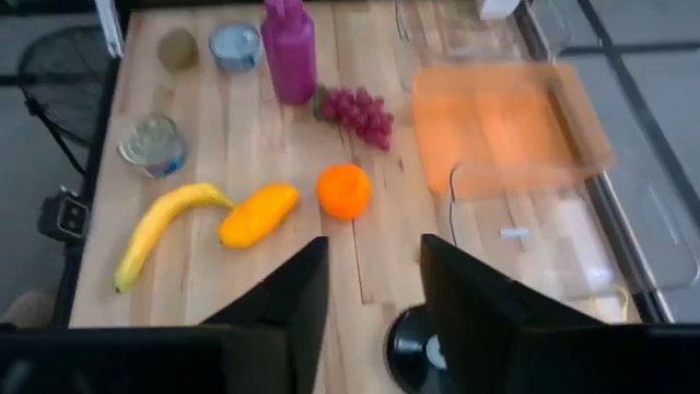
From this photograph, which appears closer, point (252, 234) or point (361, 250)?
point (252, 234)

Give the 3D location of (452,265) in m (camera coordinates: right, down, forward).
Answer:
(0.024, 0.016, 0.082)

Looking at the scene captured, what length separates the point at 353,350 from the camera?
1.422ft

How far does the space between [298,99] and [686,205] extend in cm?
173.1

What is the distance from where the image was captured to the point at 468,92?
1.892 ft

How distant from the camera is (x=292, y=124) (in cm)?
56.5

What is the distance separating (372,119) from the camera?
523 mm

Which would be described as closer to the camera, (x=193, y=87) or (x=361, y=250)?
(x=361, y=250)

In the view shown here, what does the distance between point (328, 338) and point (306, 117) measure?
33.1cm

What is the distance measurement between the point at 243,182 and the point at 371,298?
0.24 metres

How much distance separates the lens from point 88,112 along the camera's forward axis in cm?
118.8

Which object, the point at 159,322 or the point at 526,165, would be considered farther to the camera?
the point at 526,165

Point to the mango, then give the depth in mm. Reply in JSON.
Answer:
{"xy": [258, 213], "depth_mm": 452}

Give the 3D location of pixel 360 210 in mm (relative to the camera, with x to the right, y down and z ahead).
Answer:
(18, 22, 474)

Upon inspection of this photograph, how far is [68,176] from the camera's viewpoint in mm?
1384

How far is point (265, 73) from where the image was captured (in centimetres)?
60.6

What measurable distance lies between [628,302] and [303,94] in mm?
541

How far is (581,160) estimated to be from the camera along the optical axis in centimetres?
53.8
